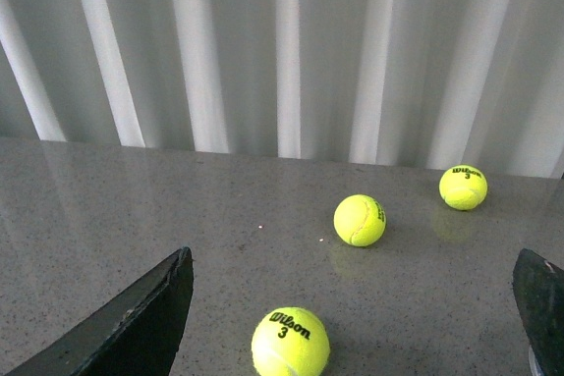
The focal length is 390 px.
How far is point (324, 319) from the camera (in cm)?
41.2
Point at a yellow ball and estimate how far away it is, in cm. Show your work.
Pixel: (291, 343)
Endpoints: (252, 348), (329, 348)
Size in the image = 329 - 252 = 77 px
Real size ≈ 6.6 cm
Depth = focal length * real size / size in the image = 390 * 6.6 / 77 = 33.4 cm
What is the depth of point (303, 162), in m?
0.712
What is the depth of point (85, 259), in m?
0.470
